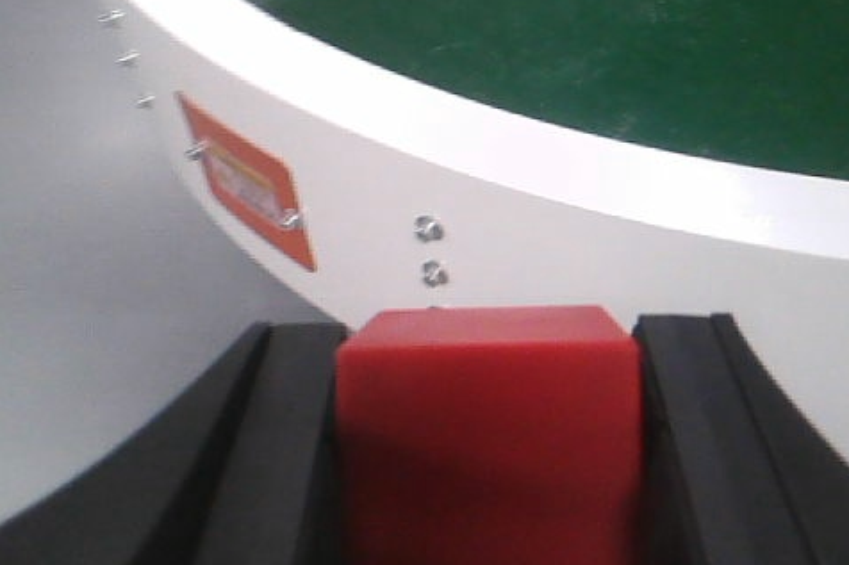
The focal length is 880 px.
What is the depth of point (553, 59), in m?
0.635
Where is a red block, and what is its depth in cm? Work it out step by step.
Location: (489, 425)
Edge pixels: (341, 467), (641, 463)
Apparent size = √((641 − 341)² + (467 − 463)²) = 300 px
Physical size ≈ 3.3 cm
Depth = focal length × physical size / apparent size = 880 × 3.3 / 300 = 9.7 cm
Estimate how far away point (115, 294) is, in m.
1.565
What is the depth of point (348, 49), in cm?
65.4
